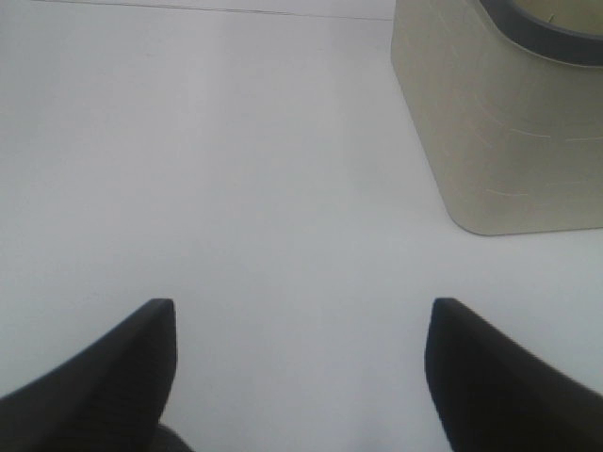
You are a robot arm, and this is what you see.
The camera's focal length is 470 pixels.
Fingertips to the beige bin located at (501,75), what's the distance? Roughly 25.8 cm
